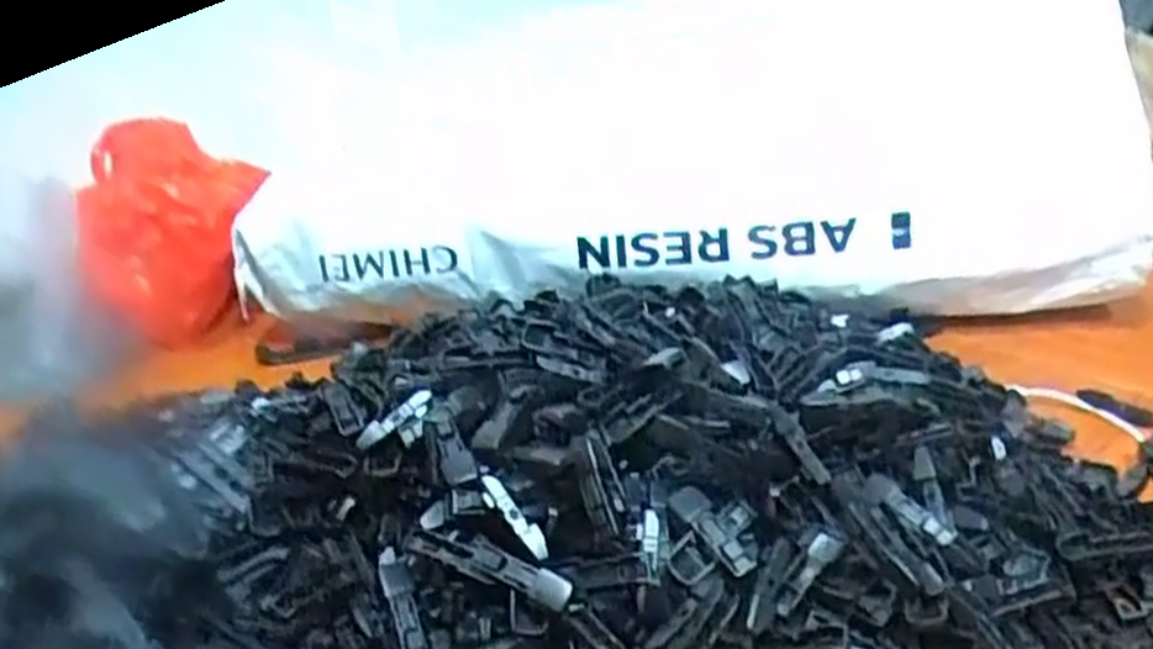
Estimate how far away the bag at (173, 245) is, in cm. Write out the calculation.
Opposite edges: (188, 127), (132, 325)
Actual span: about 19.0 cm
Span in pixels = sqrt((188 - 132)^2 + (325 - 127)^2) = 206 px
Focal length: about 990 px
Depth = focal length * actual span / span in pixels = 990 * 19.0 / 206 = 91.3 cm
